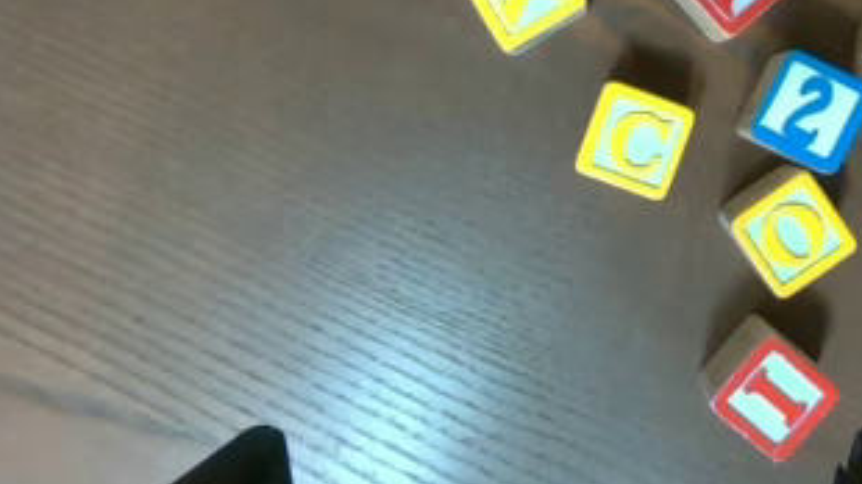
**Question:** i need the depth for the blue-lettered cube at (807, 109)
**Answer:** 0.275 metres.

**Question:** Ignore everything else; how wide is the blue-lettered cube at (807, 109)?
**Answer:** My estimate is 0.034 metres.

